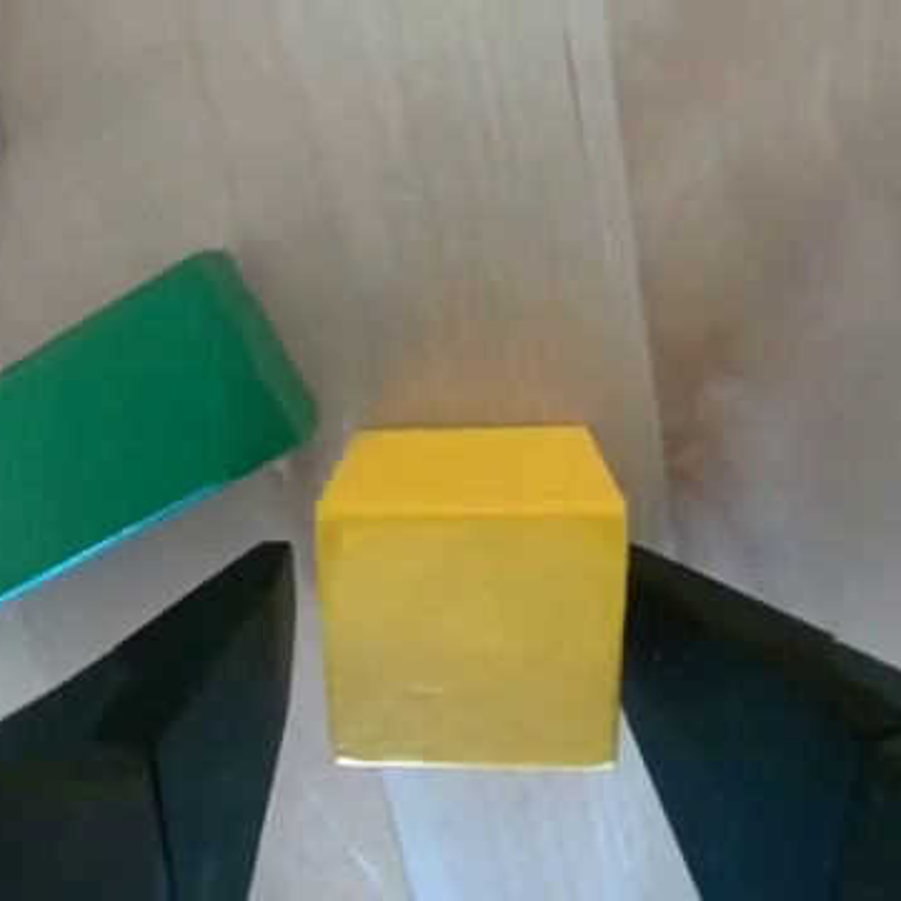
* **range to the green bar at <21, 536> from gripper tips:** 2.2 in
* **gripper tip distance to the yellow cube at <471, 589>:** 1.2 in
